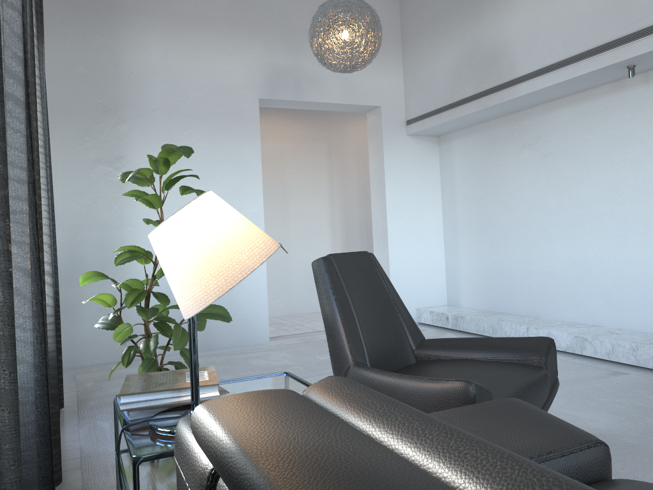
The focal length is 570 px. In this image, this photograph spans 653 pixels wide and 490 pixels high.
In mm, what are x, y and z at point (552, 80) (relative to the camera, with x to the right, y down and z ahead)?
(1590, -996, 3974)

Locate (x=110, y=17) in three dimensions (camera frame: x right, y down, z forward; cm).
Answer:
(-175, -166, 457)

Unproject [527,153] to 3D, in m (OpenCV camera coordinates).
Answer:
(1.68, -0.58, 4.73)

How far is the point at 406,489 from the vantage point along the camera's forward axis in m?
0.58

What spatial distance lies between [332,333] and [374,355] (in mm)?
193

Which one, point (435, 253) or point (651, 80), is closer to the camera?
point (651, 80)

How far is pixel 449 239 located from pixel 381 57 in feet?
6.38

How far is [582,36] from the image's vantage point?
373cm

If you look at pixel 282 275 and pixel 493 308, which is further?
pixel 282 275

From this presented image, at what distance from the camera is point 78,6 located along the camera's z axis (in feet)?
14.7

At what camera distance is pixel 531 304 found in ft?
15.6

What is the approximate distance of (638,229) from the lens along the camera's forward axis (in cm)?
383

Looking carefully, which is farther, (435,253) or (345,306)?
(435,253)

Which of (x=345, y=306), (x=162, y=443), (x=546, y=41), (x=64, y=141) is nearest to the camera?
(x=162, y=443)

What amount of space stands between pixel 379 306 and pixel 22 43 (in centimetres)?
166

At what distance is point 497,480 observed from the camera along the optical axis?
593mm

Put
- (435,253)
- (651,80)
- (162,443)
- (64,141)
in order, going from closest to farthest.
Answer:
1. (162,443)
2. (651,80)
3. (64,141)
4. (435,253)

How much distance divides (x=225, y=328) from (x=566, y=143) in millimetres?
3147

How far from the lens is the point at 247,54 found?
5.04 m

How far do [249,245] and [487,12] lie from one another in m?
3.88

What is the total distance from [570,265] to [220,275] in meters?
3.68

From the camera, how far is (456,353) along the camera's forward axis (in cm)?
234

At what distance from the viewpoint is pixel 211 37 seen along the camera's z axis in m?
4.91
